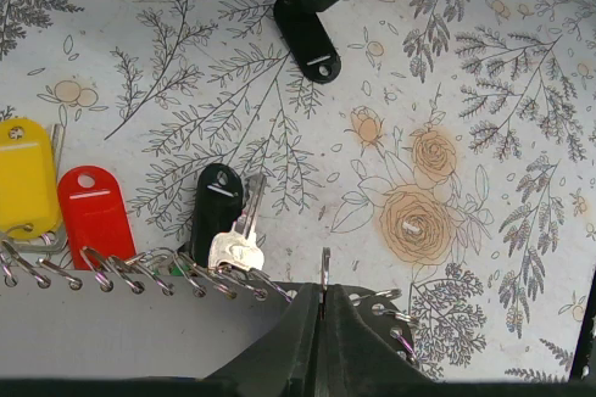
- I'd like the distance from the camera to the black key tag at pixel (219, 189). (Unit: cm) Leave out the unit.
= 19.3
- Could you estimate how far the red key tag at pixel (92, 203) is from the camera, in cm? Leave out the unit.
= 18.0
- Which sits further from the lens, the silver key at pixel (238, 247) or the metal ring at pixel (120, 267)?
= silver key
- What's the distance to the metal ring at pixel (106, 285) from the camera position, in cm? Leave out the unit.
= 14.4
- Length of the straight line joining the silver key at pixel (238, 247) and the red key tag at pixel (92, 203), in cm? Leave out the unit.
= 5.8
